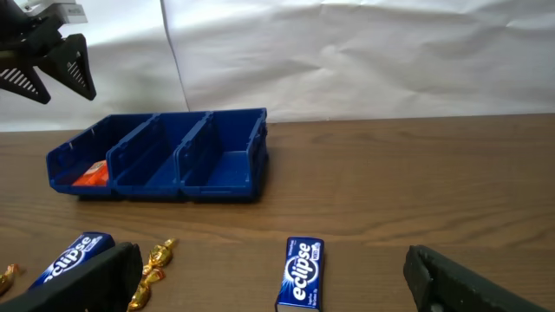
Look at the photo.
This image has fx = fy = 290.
Aiming the tool tip at the blue pack near column 299, row 295 without moving forward requires 18mm right and 145mm down.
The blue tray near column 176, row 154 is located 303mm from the end effector's fingertips.
Expressed in the hand's own frame, the displacement to the small gold-wrapped candy near column 160, row 255 is 130mm left, 168mm down and 148mm forward.
The approach depth from the fingertips to the blue pack near column 299, row 295 is about 85mm.
